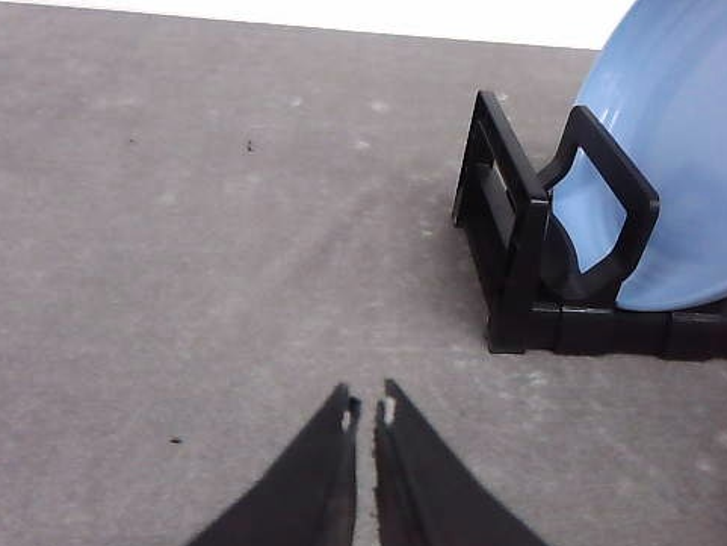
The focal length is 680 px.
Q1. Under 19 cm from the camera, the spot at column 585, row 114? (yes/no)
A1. no

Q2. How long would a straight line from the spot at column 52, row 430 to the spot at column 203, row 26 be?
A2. 517 mm

